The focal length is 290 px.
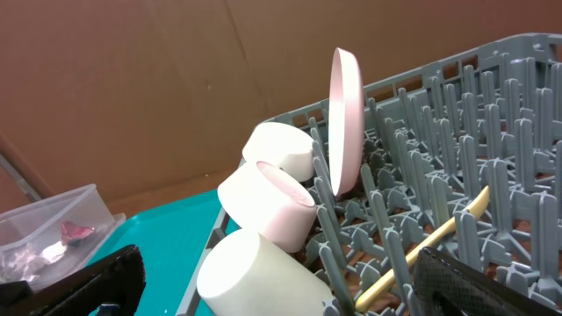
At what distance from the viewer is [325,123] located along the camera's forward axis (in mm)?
564

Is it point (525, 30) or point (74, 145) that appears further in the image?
point (74, 145)

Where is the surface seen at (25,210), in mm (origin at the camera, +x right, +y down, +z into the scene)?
(-610, 130, 682)

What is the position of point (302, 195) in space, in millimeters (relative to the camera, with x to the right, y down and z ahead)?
(27, 43, 319)

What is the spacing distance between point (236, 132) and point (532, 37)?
1.812 ft

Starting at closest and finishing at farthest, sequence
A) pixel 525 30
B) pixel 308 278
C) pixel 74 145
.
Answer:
pixel 308 278 → pixel 525 30 → pixel 74 145

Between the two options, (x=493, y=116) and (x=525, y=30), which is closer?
(x=493, y=116)

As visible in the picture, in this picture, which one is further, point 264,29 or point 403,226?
point 264,29

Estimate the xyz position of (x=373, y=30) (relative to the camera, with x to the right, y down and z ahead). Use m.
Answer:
(0.171, -0.228, 0.511)

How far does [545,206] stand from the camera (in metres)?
0.195

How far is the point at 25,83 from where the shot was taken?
2.278 feet

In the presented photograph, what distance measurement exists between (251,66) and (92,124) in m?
0.451

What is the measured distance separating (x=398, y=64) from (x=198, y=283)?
50.8 centimetres

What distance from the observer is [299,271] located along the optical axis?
20.9 cm

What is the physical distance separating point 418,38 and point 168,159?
2.017 feet

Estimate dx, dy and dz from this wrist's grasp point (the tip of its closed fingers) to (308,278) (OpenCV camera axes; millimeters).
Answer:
(23, 56, 118)

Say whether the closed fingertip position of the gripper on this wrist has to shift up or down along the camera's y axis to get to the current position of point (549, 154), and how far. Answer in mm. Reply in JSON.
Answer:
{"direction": "up", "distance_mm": 38}

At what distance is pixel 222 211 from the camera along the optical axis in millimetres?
316

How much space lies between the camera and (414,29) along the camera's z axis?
500 mm

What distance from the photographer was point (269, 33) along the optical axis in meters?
0.541

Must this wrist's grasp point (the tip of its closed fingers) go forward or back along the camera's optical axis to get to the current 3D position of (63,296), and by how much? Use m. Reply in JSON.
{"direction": "back", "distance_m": 0.033}

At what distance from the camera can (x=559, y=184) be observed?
0.909 feet

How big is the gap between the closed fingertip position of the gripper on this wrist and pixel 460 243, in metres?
0.181

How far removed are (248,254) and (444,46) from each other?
51.9cm

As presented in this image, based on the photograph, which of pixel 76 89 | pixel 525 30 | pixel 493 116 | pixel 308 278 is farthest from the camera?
pixel 76 89

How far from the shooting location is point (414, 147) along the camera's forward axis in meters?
0.434

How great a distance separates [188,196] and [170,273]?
0.252 metres
